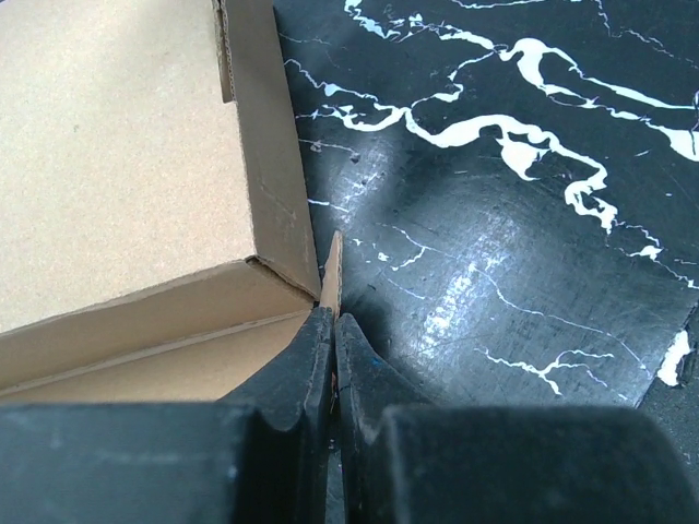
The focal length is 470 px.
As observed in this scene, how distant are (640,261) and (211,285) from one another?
14.9cm

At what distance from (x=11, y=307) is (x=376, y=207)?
0.470 feet

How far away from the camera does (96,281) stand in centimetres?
15.6

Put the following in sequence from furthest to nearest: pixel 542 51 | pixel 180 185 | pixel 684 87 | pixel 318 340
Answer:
pixel 542 51, pixel 684 87, pixel 180 185, pixel 318 340

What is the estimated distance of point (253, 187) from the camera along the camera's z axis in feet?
0.51

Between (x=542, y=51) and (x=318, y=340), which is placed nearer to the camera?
(x=318, y=340)

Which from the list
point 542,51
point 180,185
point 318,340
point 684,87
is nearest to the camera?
point 318,340

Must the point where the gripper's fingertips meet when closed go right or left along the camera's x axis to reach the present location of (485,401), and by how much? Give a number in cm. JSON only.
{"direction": "right", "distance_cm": 5.3}

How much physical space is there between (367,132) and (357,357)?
0.14m

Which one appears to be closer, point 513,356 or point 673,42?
point 513,356

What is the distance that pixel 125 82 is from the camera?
184 mm

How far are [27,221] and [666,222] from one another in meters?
0.24

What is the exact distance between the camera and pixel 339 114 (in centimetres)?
22.7

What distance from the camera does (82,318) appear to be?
0.16 m

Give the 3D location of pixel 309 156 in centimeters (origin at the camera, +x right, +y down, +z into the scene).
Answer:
(-1.9, -5.0, 22.4)

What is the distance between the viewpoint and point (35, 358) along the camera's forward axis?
0.18 meters

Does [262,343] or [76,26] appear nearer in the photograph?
[262,343]

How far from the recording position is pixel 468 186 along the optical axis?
196 mm

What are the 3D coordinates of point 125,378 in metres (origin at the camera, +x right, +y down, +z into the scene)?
(-0.095, 0.049, 0.197)

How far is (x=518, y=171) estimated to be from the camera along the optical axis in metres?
0.19

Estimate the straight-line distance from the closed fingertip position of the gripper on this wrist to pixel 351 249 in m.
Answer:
0.06

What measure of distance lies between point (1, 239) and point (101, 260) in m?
0.05

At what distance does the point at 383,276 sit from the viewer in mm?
194

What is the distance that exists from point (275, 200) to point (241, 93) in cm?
4.1

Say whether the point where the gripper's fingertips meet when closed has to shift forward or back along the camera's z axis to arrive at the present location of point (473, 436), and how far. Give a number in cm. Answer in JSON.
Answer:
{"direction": "back", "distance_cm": 11.7}

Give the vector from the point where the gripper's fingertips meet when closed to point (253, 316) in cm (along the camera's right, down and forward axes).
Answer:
(-3.2, 0.2, 3.4)

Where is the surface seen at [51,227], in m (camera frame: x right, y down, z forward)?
(-0.109, -0.013, 0.170)
